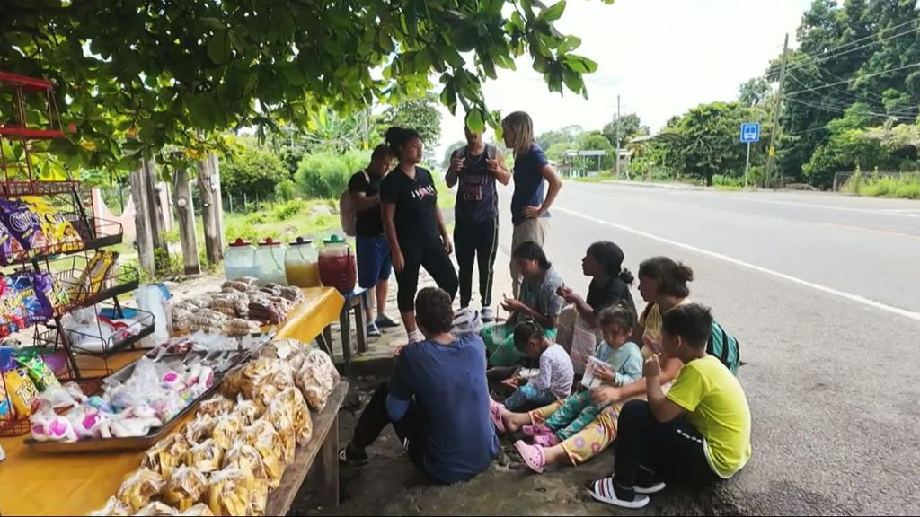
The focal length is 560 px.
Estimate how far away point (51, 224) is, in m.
2.10
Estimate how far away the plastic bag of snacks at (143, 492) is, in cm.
158.3
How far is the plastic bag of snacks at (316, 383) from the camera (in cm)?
240.2
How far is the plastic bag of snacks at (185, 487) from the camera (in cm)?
160.2
